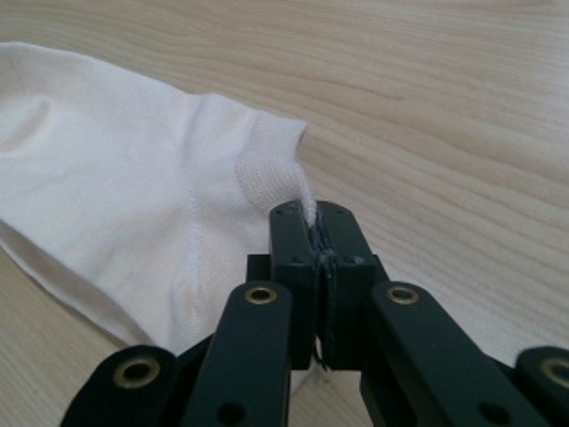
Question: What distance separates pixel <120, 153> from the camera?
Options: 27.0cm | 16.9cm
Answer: 16.9cm

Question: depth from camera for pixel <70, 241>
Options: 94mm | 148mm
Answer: 148mm

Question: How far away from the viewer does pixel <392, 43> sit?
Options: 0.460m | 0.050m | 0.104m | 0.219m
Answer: 0.219m

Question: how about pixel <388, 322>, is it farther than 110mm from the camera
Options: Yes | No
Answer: No

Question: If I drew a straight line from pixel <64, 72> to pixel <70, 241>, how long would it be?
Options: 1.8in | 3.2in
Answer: 3.2in

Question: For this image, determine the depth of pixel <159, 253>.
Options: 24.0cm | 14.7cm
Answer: 14.7cm

